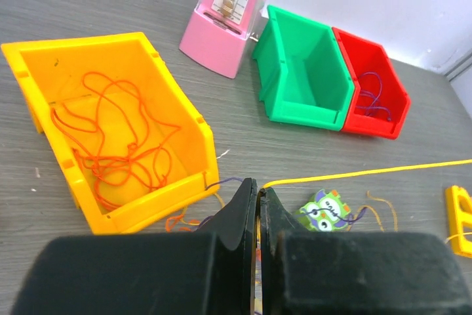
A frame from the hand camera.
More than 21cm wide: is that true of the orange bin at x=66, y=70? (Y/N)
N
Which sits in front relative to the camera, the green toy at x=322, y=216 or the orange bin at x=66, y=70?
the orange bin
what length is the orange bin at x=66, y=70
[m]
approx. 0.182m
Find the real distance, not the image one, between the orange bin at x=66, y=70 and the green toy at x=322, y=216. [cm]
approx. 31.3cm
